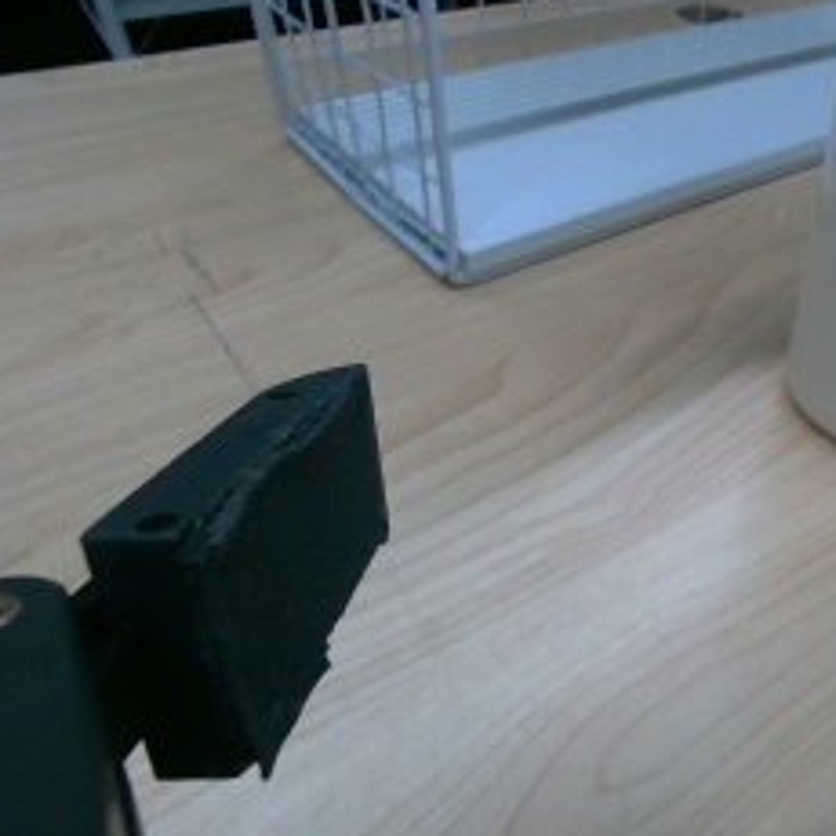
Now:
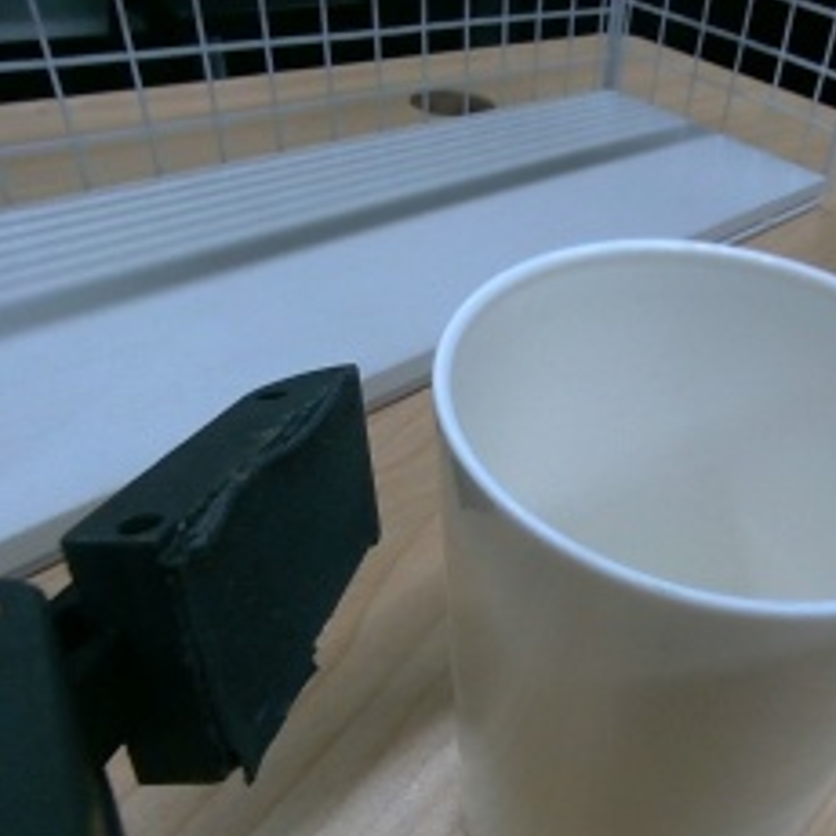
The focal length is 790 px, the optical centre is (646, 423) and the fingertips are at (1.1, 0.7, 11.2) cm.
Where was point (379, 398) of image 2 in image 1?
[704, 194]
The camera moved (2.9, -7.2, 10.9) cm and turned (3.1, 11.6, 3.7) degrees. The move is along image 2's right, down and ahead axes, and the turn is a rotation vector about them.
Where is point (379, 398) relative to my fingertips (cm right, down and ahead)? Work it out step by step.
In image 1: (704, 194)
Lens distortion: small
Corrected for the turn = (704, 194) rotated by (-3.1, -11.6, -3.7) degrees = (530, 240)
Disparity in y = 240 − 398 = -158 px
Pixels from centre = 240 − 423 = -183 px
Depth = (focal length × move down − pixels from centre × move ahead) / disparity = (790 × (-7.2) − (-183) × 10.9) / (-158) = (-5688 − (-1994.7)) / (-158) = -3693.3 / (-158) = 23.4 cm
Right of the camera = (x − centre x) × depth / focal length = (379 − 646) × 23.4 / 790 = -7.9 cm
Down from the camera = (y − centre y) × depth / focal length = (398 − 423) × 23.4 / 790 = -0.7 cm
From the fingertips = (right, down, depth) − fingertips = (-7.9, -0.7, 23.4) − (1.1, 0.7, 11.2) = (-9.0, -1.4, 12.2) cm
Between the fingers? no
